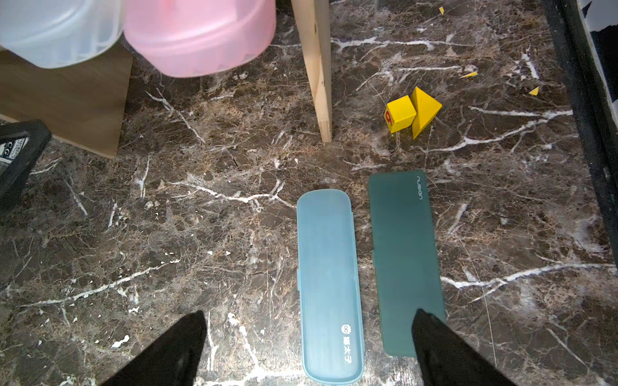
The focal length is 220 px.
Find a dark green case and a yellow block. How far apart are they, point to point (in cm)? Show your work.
Dark green case: pixel (406, 264), depth ≈ 25.4 cm
Yellow block: pixel (400, 113), depth ≈ 28.2 cm
Offset across the image ≈ 17.6 cm
Depth offset = 28.2 − 25.4 = 2.8 cm
Straight-line distance = √(offset across the image² + depth offset²) = √(17.6² + 2.8²) = 17.8 cm
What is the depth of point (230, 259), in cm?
31.6
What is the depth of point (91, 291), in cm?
34.6
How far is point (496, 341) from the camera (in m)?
0.245
